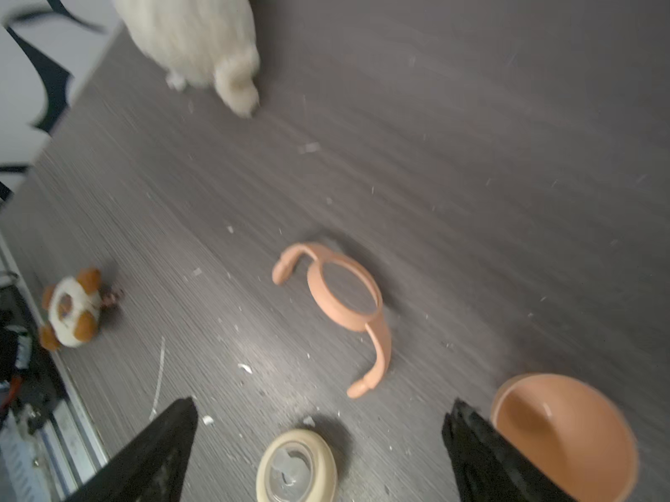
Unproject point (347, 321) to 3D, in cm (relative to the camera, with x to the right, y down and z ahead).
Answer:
(0.8, 4.7, 19.7)

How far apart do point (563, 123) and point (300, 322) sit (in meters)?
0.267

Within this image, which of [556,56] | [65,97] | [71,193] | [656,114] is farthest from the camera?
[65,97]

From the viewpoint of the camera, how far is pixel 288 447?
0.701 ft

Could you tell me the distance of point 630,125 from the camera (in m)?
0.213

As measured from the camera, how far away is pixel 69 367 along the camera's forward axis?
0.347m

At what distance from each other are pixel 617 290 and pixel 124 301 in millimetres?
473

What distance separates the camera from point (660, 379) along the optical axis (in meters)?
0.179

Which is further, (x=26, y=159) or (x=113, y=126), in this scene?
(x=26, y=159)

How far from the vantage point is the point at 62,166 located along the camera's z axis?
1.471ft

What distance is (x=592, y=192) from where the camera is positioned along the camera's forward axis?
211 mm

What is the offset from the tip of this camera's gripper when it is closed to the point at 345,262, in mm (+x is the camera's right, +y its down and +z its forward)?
(10, -42, 145)

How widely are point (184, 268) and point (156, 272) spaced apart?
0.042 meters

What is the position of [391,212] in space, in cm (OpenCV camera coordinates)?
(5.0, -3.2, 25.5)

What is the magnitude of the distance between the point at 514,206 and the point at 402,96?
0.142 meters

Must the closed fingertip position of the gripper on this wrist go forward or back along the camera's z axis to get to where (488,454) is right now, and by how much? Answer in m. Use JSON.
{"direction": "back", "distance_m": 0.021}

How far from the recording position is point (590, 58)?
0.231 m

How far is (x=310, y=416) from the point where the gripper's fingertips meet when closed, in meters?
0.170

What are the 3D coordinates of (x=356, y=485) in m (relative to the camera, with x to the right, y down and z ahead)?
(0.016, 0.172, 0.220)

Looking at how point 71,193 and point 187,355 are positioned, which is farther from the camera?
point 71,193

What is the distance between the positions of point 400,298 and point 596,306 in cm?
13.0

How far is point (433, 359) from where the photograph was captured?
0.220m

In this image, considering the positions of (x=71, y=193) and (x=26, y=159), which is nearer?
(x=71, y=193)

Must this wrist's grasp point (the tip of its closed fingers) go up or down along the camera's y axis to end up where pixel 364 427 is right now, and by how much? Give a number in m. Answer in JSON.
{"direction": "down", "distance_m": 0.082}

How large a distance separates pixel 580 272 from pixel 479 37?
21.2cm

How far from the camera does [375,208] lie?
0.856 ft

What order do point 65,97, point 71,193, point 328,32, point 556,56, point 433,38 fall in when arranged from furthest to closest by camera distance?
point 65,97
point 71,193
point 328,32
point 433,38
point 556,56
